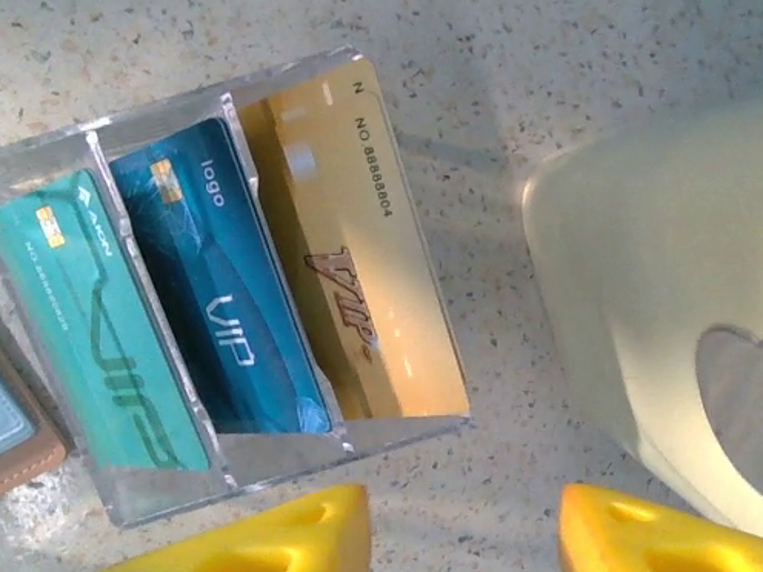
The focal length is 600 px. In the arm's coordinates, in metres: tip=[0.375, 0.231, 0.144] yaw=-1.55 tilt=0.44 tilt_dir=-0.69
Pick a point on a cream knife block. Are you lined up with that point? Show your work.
Cream knife block: pixel (731, 302)
Spot straight below the gripper: (382, 382)
Gap right in the picture ≈ 0.065 m
Gap up in the picture ≈ 0.027 m
Picture right, in the arm's axes = (cos(yaw), sin(yaw)) = (cos(-1.55), sin(-1.55)) = (0.021, -1.000)
Picture up, in the arm's axes = (-sin(yaw), cos(yaw)) = (1.000, 0.021)
Move = gap right × picture right + gap up × picture up = 0.065 × (0.021, -1.000) + 0.027 × (1.000, 0.021) = (0.028, -0.064) m
New position = tip + move = (0.375, 0.231) + (0.028, -0.064) = (0.403, 0.167) m
Length of the move = √(0.028² + (-0.064)²) = 0.070 m
Lined up (within 0.02 m)? 0.070 ≥ 0.02, so no
